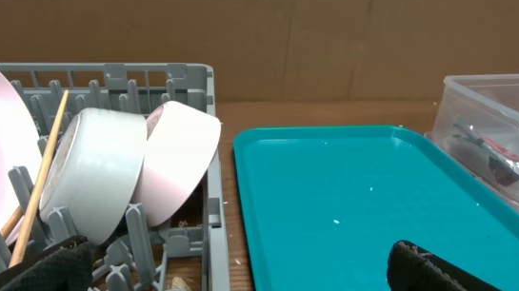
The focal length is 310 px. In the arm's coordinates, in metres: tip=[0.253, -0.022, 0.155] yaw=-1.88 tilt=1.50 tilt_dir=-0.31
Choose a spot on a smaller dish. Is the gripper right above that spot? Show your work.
Smaller dish: at (95, 167)
Spot straight below the gripper: below the picture
Gap right in the picture ≈ -0.101 m
Gap up in the picture ≈ 0.116 m
Picture right, in the arm's axes = (cos(yaw), sin(yaw)) = (cos(-1.88), sin(-1.88)) = (-0.304, -0.953)
Picture up, in the arm's axes = (-sin(yaw), cos(yaw)) = (0.953, -0.304)
Move = gap right × picture right + gap up × picture up = -0.101 × (-0.304, -0.953) + 0.116 × (0.953, -0.304) = (0.141, 0.061) m
Goal = tip + move = (0.253, -0.022) + (0.141, 0.061) = (0.394, 0.039) m
Length of the move = √(0.141² + 0.061²) = 0.154 m
Lined up (within 0.02 m)? 0.154 ≥ 0.02, so no
